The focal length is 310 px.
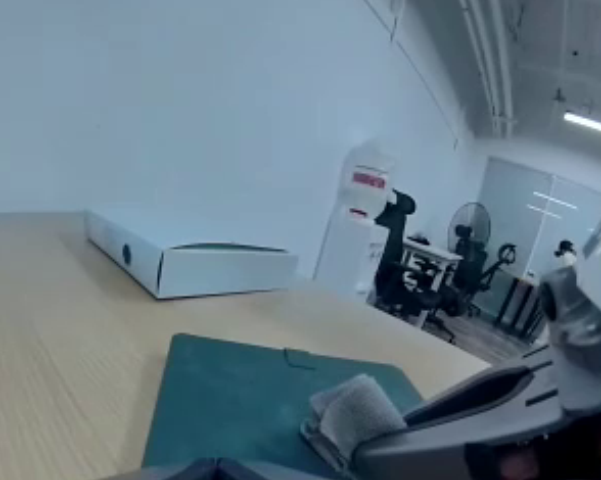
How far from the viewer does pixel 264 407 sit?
0.177m

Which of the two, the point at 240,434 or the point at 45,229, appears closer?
the point at 240,434

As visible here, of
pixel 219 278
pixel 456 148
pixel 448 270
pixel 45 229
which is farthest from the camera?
pixel 456 148

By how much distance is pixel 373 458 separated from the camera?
0.418 feet

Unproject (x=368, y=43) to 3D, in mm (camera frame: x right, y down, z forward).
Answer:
(462, -1201, 1869)

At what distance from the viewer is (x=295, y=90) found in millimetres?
1446

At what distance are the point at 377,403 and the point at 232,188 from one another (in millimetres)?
1208

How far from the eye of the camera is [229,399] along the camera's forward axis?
174 mm

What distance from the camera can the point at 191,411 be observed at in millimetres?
152

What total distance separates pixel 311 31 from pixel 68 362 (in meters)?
1.697

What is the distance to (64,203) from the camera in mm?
728

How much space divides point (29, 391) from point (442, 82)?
364.6 centimetres

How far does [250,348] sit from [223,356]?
0.028 meters

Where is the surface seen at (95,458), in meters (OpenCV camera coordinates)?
(-0.102, 0.113, 0.110)

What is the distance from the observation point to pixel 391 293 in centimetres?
240.1

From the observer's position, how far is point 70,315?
23.4 centimetres

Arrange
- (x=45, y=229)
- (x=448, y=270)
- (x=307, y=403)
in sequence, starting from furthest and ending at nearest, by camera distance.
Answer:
(x=448, y=270), (x=45, y=229), (x=307, y=403)

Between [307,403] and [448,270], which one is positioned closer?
[307,403]

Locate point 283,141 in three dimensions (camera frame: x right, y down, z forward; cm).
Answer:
(-6.9, -45.7, 146.4)

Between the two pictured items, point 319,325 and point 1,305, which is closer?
point 1,305

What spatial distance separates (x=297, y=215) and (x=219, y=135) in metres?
0.666

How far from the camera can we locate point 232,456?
0.431 ft

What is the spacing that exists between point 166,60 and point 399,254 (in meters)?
2.128
